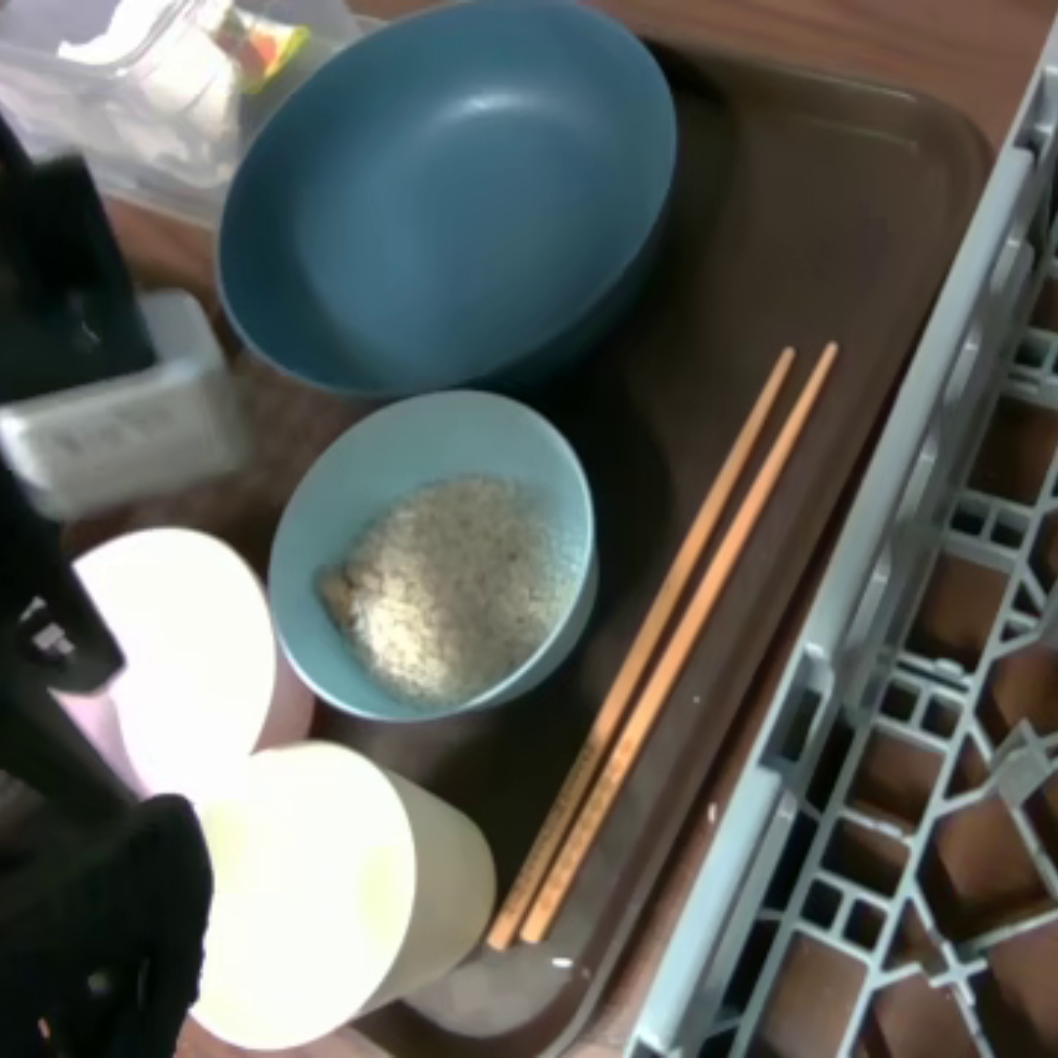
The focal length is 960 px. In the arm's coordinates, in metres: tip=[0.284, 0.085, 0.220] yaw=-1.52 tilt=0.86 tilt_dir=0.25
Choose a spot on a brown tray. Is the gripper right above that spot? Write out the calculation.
Brown tray: pixel (830, 166)
Where the gripper would land: (829, 920)
Offset right in the image ~ 0.021 m
Offset up in the image ~ 0.295 m
Image right, in the arm's axes = (cos(yaw), sin(yaw)) = (cos(-1.52), sin(-1.52)) = (0.051, -0.999)
Image up, in the arm's axes = (-sin(yaw), cos(yaw)) = (0.999, 0.051)
Move = offset right * image right + offset up * image up = 0.021 * (0.051, -0.999) + 0.295 * (0.999, 0.051) = (0.296, -0.006) m
Goal = tip + move = (0.284, 0.085) + (0.296, -0.006) = (0.580, 0.079) m
Length of the move = sqrt(0.296**2 + (-0.006)**2) = 0.296 m
Lined up (within 0.02 m)? 0.296 >= 0.02, so no
